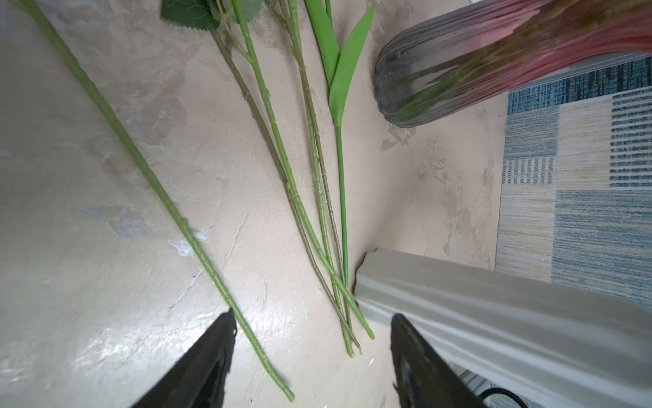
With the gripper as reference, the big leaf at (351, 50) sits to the right.
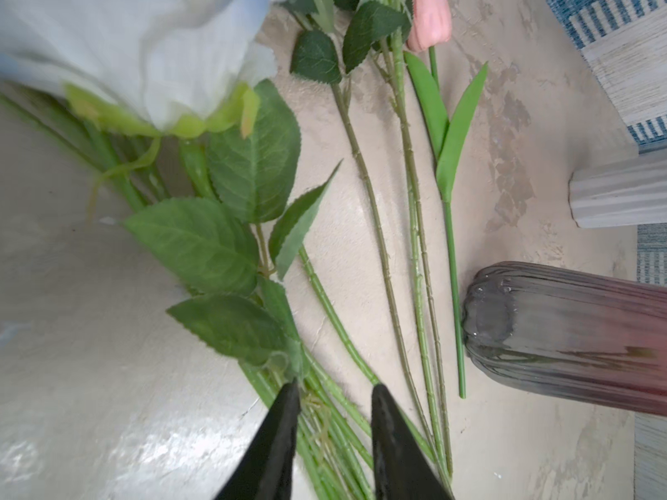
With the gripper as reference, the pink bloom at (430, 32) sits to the right.
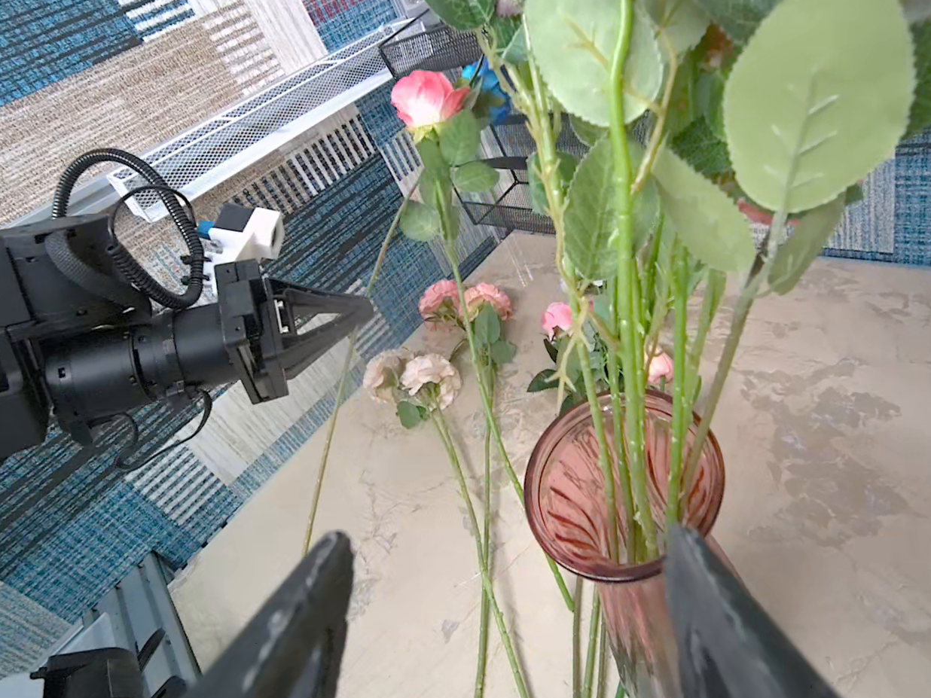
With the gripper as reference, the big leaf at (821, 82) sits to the right.
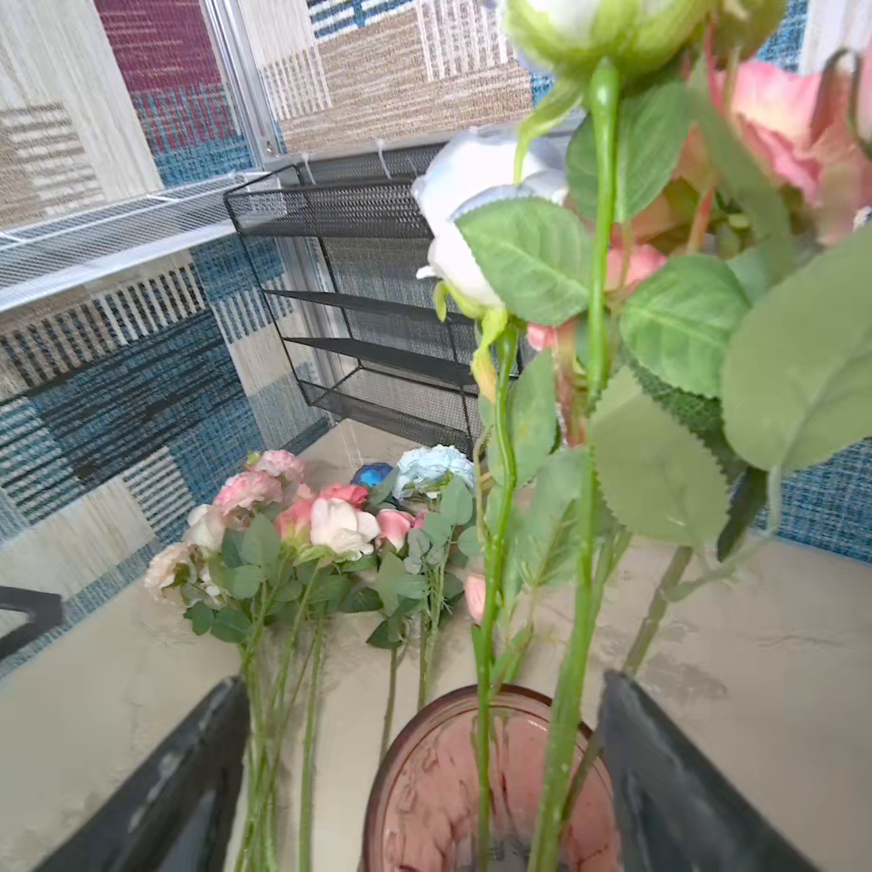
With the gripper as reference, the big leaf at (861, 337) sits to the right.
